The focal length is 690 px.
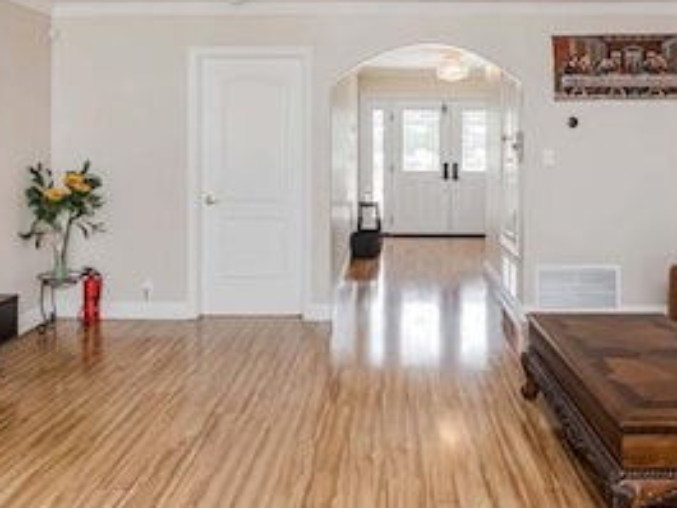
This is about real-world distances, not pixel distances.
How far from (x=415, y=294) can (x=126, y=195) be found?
272cm

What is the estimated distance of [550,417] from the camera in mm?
3648

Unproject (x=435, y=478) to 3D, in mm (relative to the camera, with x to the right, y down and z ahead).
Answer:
(437, 933, 3090)

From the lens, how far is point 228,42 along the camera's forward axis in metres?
5.43

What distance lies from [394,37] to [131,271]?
283cm

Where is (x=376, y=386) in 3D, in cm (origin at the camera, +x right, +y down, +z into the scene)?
(25, 75, 420)

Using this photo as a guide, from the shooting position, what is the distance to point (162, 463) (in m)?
3.36

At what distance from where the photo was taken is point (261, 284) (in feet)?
19.2

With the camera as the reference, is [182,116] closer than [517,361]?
No

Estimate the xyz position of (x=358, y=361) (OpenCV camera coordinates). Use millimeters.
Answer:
(165, 670, 4687)

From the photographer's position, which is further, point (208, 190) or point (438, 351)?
point (208, 190)

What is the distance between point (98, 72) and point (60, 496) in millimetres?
3539

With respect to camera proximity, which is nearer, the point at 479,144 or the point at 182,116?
the point at 182,116

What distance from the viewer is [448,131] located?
10.1 meters

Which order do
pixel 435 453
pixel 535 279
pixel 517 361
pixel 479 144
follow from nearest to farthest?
pixel 435 453 < pixel 517 361 < pixel 535 279 < pixel 479 144

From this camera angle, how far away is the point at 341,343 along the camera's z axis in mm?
5097

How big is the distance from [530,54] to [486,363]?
2452 millimetres

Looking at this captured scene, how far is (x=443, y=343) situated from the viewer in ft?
16.5

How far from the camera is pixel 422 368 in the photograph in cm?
449

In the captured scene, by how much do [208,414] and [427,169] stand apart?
6.95m

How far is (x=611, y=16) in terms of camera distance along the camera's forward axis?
5069 millimetres

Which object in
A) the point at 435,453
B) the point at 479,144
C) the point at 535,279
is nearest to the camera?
the point at 435,453

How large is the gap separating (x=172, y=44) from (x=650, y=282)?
430 centimetres
